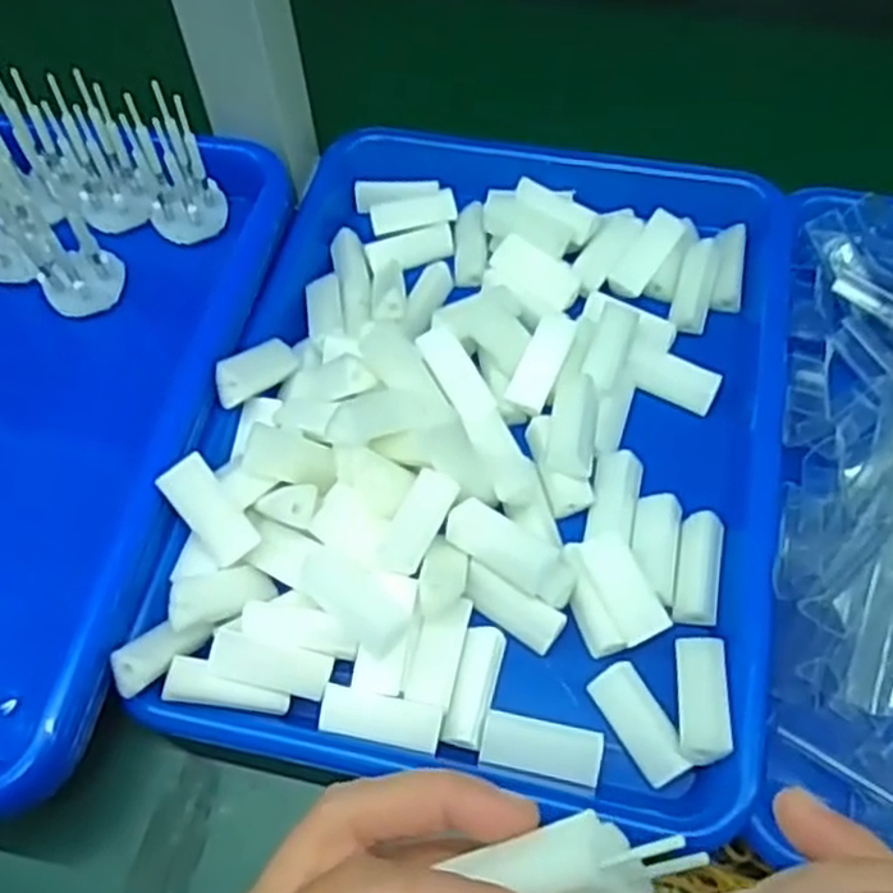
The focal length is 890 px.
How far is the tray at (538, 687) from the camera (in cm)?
40.1
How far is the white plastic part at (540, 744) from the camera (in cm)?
34.2
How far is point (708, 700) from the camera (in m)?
0.334
